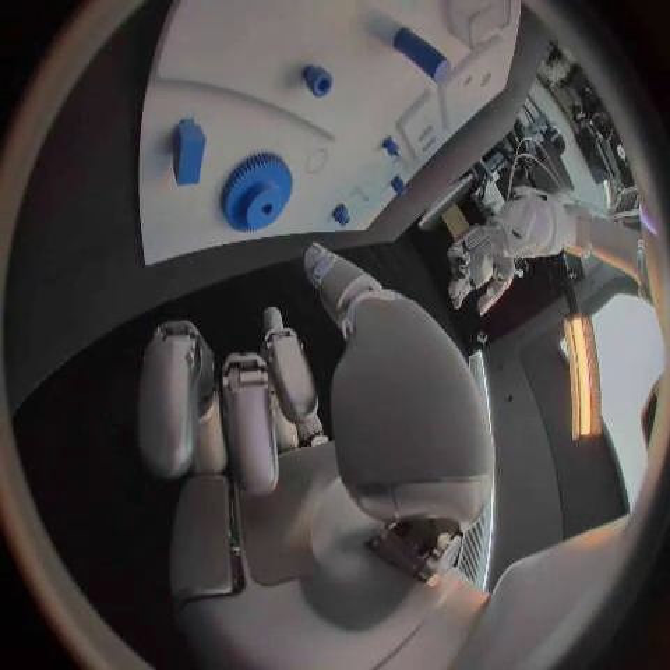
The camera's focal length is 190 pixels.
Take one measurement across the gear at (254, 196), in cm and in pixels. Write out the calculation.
Real span ≈ 5.9 cm
Opposite edges: (233, 228), (280, 158)
Span in the image = √((280 − 233)² + (228 − 158)²) = 84 px
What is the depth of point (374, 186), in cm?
25.6
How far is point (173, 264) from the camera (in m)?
0.134
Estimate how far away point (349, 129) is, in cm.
13.4
